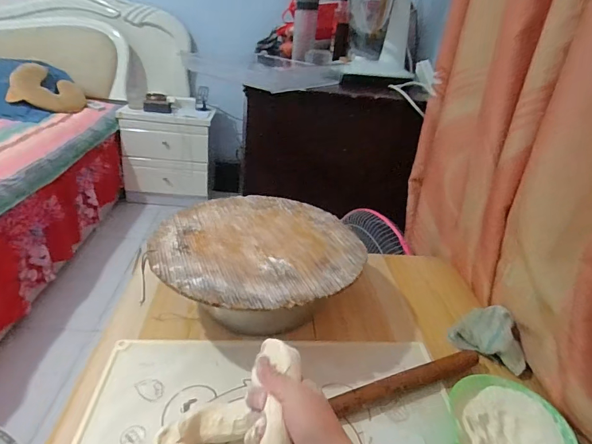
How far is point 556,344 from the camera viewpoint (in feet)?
1.943

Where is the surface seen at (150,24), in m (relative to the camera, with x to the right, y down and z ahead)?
(-0.784, -1.062, 2.161)

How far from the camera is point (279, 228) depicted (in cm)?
75.1

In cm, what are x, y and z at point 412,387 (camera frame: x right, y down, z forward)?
(17.1, 24.2, 58.6)

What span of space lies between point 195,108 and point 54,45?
77.0 cm

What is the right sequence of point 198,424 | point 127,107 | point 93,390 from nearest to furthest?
point 198,424 → point 93,390 → point 127,107

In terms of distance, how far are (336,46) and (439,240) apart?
0.981m

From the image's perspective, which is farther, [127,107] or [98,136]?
[127,107]

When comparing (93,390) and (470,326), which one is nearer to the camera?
(93,390)

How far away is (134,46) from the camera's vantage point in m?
2.186

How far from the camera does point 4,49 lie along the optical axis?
2058mm

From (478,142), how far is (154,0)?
6.664ft

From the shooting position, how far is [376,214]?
112.9 centimetres

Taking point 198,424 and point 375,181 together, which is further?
point 375,181

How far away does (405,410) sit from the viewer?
0.572 metres

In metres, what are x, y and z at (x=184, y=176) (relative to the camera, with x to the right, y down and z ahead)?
(-0.590, -0.238, 2.122)

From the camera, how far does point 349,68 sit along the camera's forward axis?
1270 mm

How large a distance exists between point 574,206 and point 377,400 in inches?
14.85

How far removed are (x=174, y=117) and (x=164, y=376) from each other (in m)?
1.704

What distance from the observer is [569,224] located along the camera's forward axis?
21.56 inches

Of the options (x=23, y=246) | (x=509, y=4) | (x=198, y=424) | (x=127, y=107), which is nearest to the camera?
(x=198, y=424)

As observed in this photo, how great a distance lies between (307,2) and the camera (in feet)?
4.181

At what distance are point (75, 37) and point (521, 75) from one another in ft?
7.106
